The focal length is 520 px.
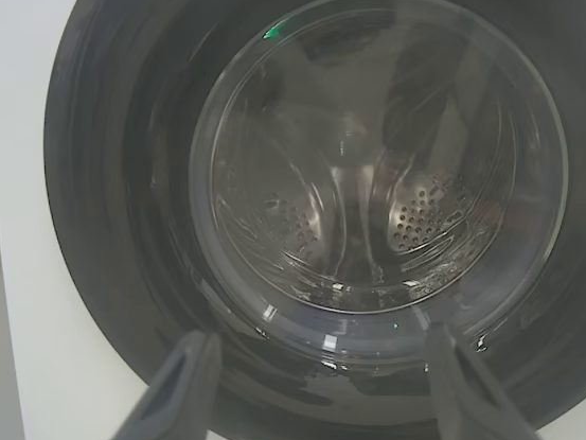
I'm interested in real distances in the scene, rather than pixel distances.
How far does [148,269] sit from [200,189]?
73 mm

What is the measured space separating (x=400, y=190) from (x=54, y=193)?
26.3cm

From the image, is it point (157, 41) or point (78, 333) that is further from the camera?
point (78, 333)

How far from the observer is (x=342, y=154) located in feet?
1.400

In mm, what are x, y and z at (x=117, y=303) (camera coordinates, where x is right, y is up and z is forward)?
(-133, -64, 407)

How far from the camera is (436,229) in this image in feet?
1.465

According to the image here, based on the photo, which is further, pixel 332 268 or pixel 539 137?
pixel 332 268

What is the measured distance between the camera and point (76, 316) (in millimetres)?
445

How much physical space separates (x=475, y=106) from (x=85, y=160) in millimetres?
283

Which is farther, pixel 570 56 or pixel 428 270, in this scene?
pixel 428 270

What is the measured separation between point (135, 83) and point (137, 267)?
0.134 metres

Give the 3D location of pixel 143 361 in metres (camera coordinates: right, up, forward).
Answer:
(-0.118, -0.113, 0.421)

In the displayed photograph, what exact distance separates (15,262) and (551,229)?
0.421 m

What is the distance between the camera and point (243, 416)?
43.6 cm

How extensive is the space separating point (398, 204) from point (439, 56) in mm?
126

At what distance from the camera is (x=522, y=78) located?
35.2 centimetres

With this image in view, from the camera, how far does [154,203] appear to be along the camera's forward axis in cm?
40.0

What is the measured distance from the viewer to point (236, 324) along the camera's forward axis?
430mm

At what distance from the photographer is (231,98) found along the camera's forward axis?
39.3 cm

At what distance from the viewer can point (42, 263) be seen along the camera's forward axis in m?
0.429

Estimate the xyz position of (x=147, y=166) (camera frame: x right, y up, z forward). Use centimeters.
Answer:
(-10.4, 3.7, 39.0)
